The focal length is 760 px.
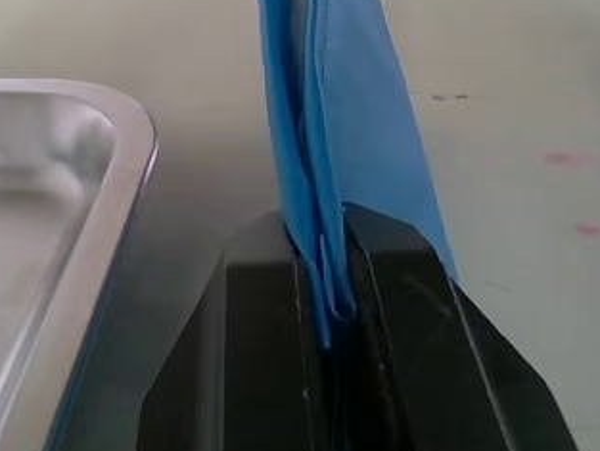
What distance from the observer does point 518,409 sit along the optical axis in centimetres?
6.6

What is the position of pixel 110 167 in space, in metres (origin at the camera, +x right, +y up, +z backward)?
(-0.051, 0.015, -0.198)

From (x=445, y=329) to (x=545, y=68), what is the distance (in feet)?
0.787

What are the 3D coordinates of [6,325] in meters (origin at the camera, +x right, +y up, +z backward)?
(-0.073, -0.025, -0.185)

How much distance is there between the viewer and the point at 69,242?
8.17 inches

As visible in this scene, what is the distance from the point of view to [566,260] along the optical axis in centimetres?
20.1

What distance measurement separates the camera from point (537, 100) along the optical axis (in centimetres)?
26.7

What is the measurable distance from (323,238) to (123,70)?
235mm

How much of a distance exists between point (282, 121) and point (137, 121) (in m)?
0.133

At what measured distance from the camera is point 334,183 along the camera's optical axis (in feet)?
0.272

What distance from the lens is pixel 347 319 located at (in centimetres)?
7.5

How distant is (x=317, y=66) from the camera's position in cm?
9.5

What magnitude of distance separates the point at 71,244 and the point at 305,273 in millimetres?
146

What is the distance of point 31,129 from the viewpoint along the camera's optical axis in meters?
0.235

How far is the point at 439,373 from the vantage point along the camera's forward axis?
0.218ft

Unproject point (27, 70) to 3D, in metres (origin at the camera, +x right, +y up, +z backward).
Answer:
(-0.113, 0.064, -0.300)

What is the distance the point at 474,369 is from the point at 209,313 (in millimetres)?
24
